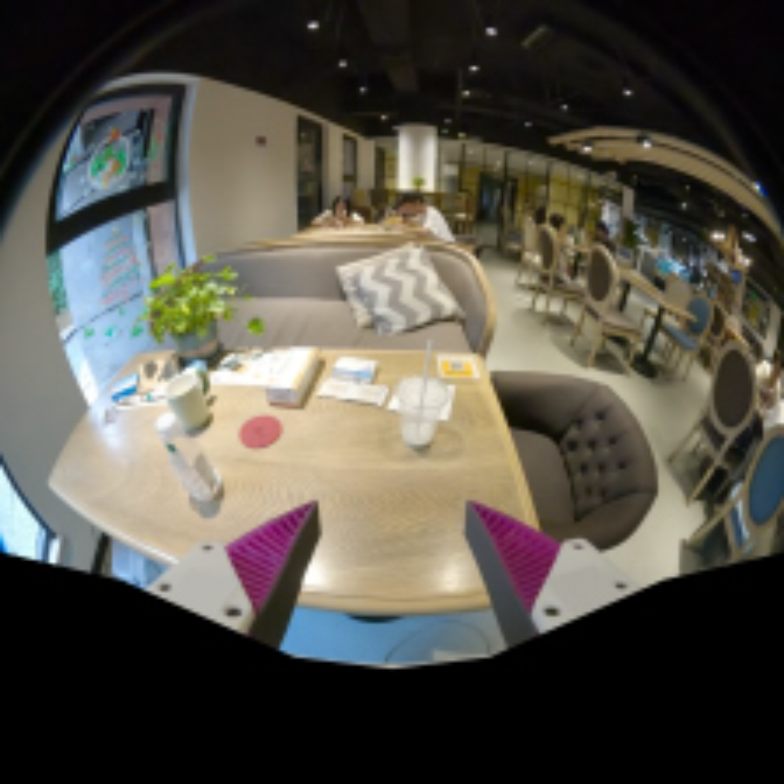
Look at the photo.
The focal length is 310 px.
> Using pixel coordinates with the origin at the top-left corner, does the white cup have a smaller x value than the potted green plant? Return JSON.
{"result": "no"}
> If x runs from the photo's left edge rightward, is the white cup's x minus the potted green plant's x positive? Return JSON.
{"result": "yes"}
